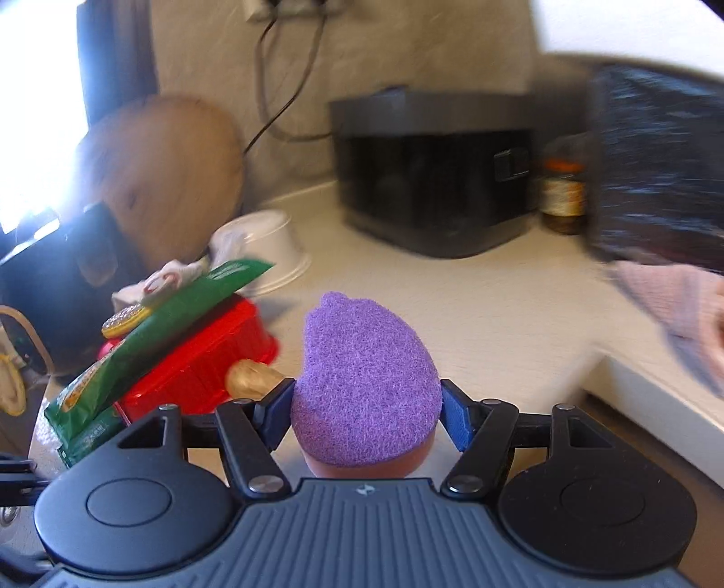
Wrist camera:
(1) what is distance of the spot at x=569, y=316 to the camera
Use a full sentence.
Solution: Seen from the camera, the spot at x=569, y=316 lies at a depth of 0.286 metres.
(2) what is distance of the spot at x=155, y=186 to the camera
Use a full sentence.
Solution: Seen from the camera, the spot at x=155, y=186 lies at a depth of 0.427 metres.
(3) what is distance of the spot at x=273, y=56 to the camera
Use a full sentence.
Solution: Seen from the camera, the spot at x=273, y=56 lies at a depth of 0.499 metres.
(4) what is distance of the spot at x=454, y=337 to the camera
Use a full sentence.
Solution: Seen from the camera, the spot at x=454, y=337 lies at a depth of 0.288 metres.
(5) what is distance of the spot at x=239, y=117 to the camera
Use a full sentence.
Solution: Seen from the camera, the spot at x=239, y=117 lies at a depth of 0.528 metres.
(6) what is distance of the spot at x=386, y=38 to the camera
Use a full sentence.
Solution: Seen from the camera, the spot at x=386, y=38 lies at a depth of 0.581 metres.
